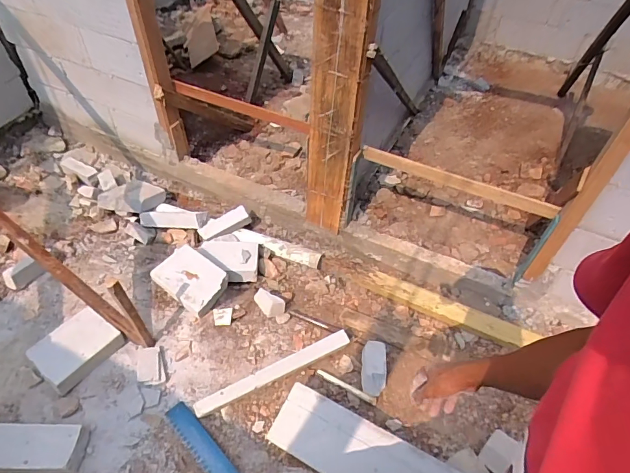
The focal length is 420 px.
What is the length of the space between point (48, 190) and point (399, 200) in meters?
1.847

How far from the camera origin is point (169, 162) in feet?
7.504

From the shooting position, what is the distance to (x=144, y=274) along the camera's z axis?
6.020 feet

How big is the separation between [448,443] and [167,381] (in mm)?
983

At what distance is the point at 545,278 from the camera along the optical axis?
1670mm

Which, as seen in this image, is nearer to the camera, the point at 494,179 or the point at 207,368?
the point at 207,368

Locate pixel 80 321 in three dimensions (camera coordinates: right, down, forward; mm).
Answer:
(-871, 316, 1567)

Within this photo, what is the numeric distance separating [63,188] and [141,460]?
154.0 cm

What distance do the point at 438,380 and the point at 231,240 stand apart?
1.468 m

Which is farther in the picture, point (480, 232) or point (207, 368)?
point (480, 232)

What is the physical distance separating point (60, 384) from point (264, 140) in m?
1.638

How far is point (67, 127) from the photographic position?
2.408 metres

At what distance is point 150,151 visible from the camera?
7.557 feet

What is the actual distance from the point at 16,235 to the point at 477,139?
7.406ft

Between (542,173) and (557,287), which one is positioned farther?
(542,173)

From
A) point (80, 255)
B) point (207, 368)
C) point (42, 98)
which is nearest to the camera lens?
point (207, 368)

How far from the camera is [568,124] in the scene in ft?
7.601

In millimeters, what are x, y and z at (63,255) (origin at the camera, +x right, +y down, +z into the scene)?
(-1134, 83, 1909)

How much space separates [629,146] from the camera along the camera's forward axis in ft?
3.872

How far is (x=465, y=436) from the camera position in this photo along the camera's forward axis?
4.639 feet

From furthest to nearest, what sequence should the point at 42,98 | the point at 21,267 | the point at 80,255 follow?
the point at 42,98
the point at 80,255
the point at 21,267

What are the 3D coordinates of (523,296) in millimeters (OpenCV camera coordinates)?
(867, 249, 1751)

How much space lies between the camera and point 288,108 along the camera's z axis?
8.347 feet
